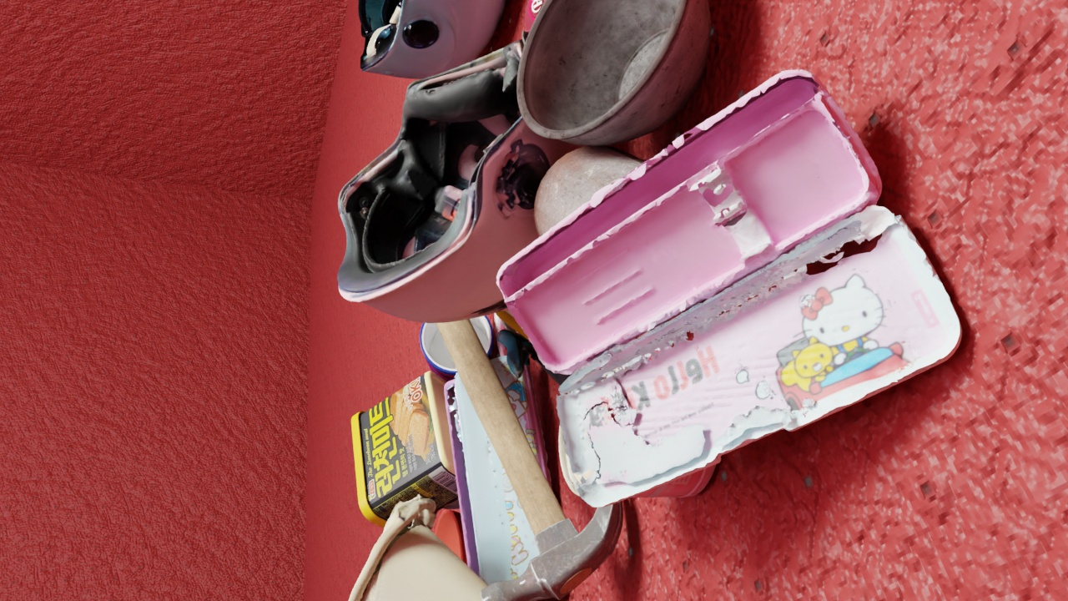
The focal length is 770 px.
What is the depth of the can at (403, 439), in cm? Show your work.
Edges: (425, 372), (443, 507)
Actual span ≈ 13.8 cm
Span in pixels = √((443 − 425)² + (507 − 372)²) = 136 px
Depth = focal length × actual span / span in pixels = 770 × 13.8 / 136 = 78.1 cm
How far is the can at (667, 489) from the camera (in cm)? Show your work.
Edges: (558, 446), (708, 484)
Actual span ≈ 9.4 cm
Span in pixels = √((708 − 558)² + (484 − 446)²) = 155 px
Depth = focal length × actual span / span in pixels = 770 × 9.4 / 155 = 46.7 cm
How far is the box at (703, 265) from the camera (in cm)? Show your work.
Edges: (562, 473), (935, 267)
Actual span ≈ 21.2 cm
Span in pixels = √((935 − 562)² + (473 − 267)²) = 426 px
Depth = focal length × actual span / span in pixels = 770 × 21.2 / 426 = 38.3 cm
